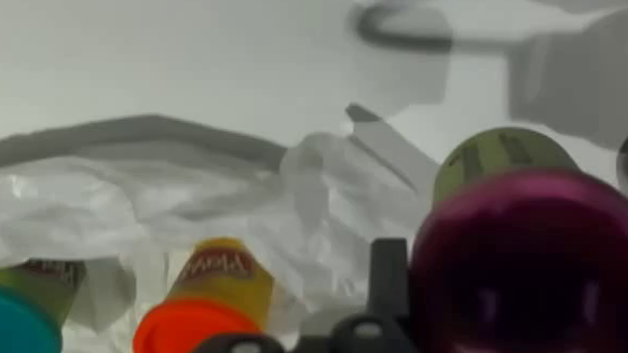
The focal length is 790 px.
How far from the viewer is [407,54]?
28.5 centimetres

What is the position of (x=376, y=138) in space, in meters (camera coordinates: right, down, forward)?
(0.024, -0.015, 0.305)

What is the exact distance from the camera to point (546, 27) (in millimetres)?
271

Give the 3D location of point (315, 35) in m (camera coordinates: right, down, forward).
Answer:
(0.001, -0.051, 0.286)

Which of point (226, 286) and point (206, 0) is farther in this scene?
point (226, 286)

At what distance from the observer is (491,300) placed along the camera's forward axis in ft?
0.492

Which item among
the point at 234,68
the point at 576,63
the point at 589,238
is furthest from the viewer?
the point at 234,68

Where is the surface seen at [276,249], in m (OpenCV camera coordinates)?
(-0.012, 0.025, 0.271)

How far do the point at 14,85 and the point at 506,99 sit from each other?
0.189m

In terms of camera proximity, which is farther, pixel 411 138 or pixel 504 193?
pixel 411 138

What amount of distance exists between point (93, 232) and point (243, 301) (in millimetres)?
64

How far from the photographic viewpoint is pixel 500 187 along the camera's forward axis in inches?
5.83

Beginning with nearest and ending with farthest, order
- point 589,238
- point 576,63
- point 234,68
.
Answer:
point 589,238 < point 576,63 < point 234,68

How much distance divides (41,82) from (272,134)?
90 millimetres

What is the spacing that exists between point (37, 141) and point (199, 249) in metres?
0.078

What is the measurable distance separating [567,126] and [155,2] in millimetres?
157

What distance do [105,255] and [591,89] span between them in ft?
0.646

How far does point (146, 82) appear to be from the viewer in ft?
1.008

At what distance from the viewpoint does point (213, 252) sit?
32.9cm

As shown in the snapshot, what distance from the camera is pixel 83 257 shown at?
31.9cm

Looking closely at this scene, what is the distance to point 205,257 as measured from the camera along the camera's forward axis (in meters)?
0.327

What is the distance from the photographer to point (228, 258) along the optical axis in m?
0.327
